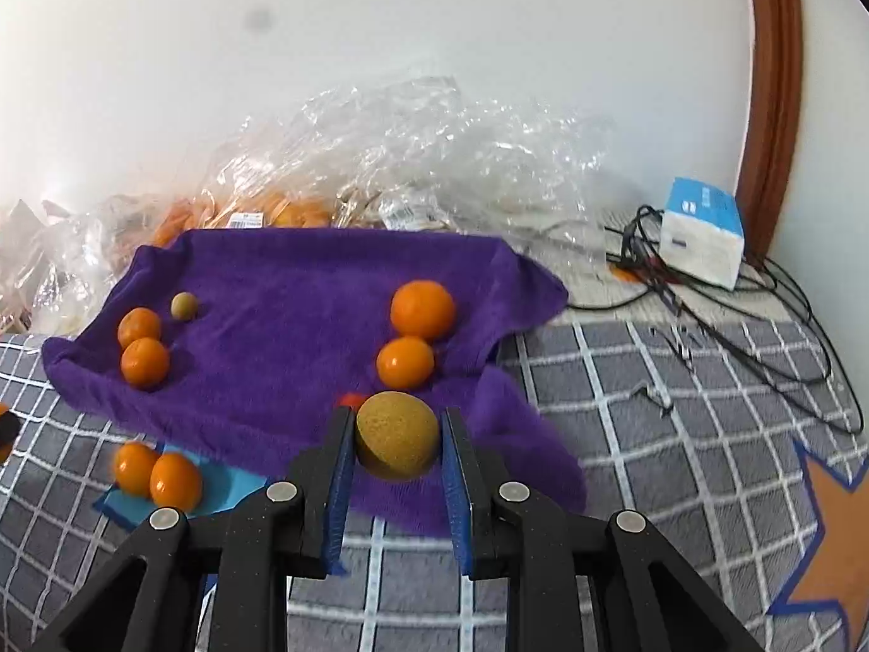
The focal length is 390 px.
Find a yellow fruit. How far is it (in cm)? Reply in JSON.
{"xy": [398, 429], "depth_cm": 10.7}
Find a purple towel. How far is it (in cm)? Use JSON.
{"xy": [289, 329], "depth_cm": 28.2}
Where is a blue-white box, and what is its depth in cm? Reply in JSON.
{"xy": [700, 232], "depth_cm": 26.8}
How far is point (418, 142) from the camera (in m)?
0.363
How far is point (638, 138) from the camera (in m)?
0.361
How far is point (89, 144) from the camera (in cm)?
44.0
